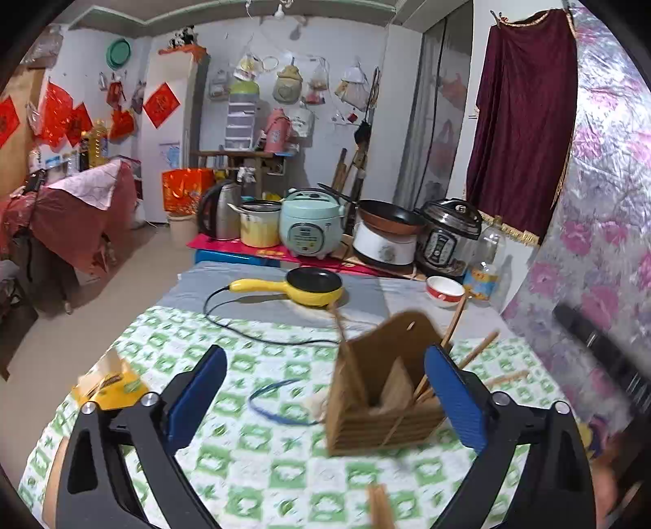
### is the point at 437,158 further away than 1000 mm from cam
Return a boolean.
True

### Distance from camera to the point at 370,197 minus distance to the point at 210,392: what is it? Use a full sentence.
How much farther the point at 370,197 is than the point at 210,392 from the camera: 2056 mm.

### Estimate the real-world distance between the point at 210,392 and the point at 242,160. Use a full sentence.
The real-world distance between the point at 210,392 and the point at 242,160 is approximately 2027 mm.

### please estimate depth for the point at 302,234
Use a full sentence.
Relative to the camera, the point at 302,234 sits at a depth of 773 mm.

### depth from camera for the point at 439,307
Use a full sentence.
Measured from the camera, the point at 439,307 is 670 mm away.

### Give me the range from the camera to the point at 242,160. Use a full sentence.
The point at 242,160 has a depth from the camera of 1753 mm.

